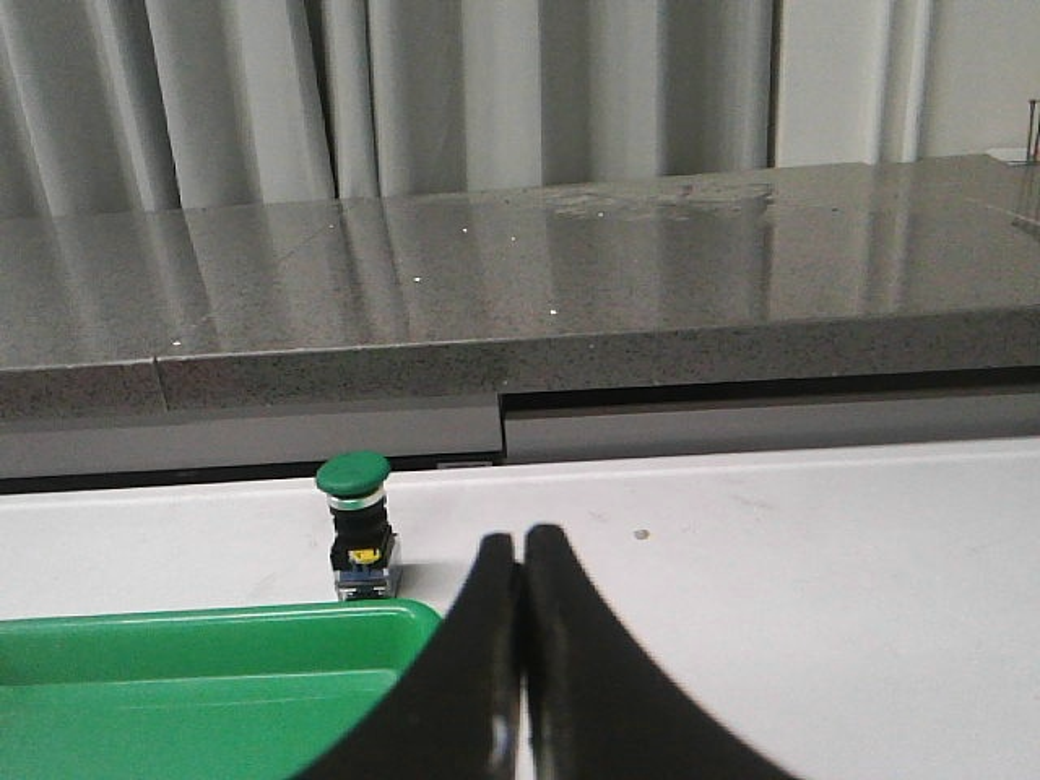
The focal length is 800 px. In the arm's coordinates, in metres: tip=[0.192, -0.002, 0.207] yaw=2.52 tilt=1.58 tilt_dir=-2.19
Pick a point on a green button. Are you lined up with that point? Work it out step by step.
Green button: at (351, 475)
Spot straight below the gripper: below the picture
Offset right in the picture ~ -0.099 m
Offset up in the picture ~ 0.270 m
Picture right, in the arm's axes = (cos(yaw), sin(yaw)) = (cos(2.52), sin(2.52)) = (-0.813, 0.582)
Picture up, in the arm's axes = (-sin(yaw), cos(yaw)) = (-0.582, -0.813)
Move = offset right * picture right + offset up * picture up = -0.099 * (-0.813, 0.582) + 0.270 * (-0.582, -0.813) = (-0.077, -0.277) m
Target = tip + move = (0.192, -0.002) + (-0.077, -0.277) = (0.115, -0.279) m
Length of the move = sqrt((-0.077)**2 + (-0.277)**2) = 0.288 m
Lined up (within 0.02 m)? 0.288 >= 0.02, so no
